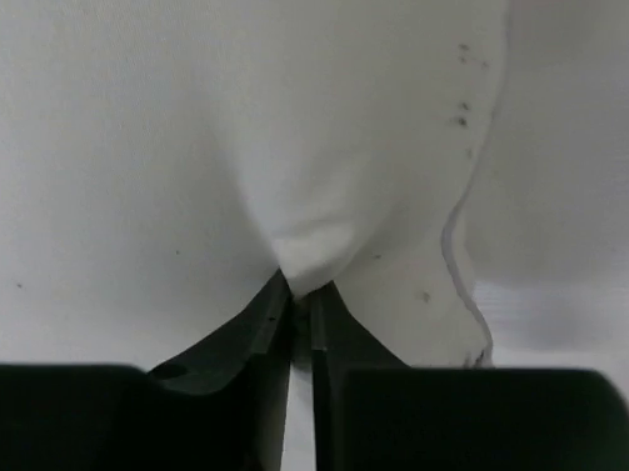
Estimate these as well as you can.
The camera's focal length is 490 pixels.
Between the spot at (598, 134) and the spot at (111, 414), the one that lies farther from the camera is the spot at (598, 134).
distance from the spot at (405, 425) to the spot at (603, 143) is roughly 6 inches
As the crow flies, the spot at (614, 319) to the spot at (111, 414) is 9 inches.
